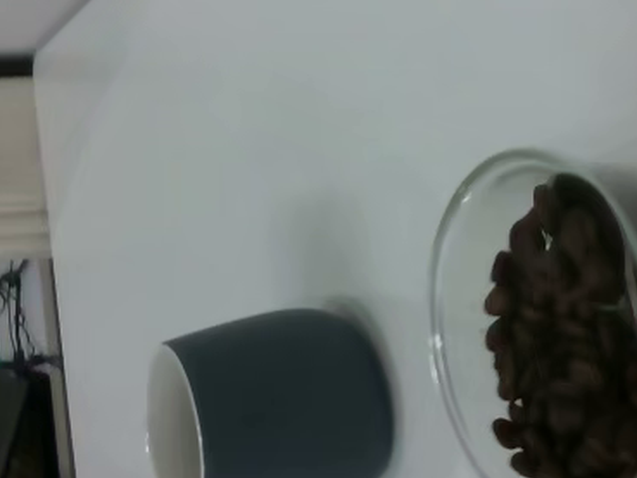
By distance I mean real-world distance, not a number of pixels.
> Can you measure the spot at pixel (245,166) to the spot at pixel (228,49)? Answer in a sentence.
It comes to 6.6cm.
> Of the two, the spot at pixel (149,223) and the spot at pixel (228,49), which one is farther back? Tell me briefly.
the spot at pixel (149,223)
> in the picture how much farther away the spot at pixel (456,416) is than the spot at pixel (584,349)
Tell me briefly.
Around 4.0cm, I think.
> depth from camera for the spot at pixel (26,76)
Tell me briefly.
104.7cm, roughly.
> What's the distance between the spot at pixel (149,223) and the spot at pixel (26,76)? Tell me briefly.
About 37.4cm, straight-line.
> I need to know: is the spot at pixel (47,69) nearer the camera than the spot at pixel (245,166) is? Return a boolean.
False
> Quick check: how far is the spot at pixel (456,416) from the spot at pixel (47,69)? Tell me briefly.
Roughly 78.6cm in a straight line.
